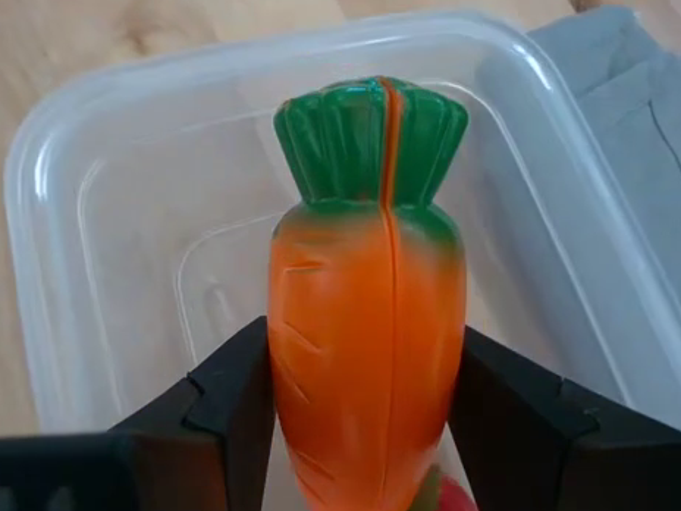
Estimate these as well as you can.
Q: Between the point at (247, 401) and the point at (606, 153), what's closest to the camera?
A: The nearer one is the point at (247, 401).
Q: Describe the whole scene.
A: Two black gripper fingers come in from the lower corners and hold an orange and green toy carrot. Behind it is a see-through plastic tub on a light wooden surface, with something red and green partly visible at the bottom. A grey-blue, cloth-like item lies at the upper right.
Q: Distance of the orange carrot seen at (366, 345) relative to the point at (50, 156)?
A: It comes to 11.8 cm.
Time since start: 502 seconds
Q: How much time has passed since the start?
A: 502 seconds have passed since the start.
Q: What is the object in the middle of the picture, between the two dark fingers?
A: A toy carrot
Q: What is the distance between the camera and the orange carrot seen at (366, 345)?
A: 7.7 cm from the camera.
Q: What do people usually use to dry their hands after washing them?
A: A towel
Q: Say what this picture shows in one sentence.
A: A shiny toy carrot with a green top is held between dark gripper fingers above a clear plastic container.
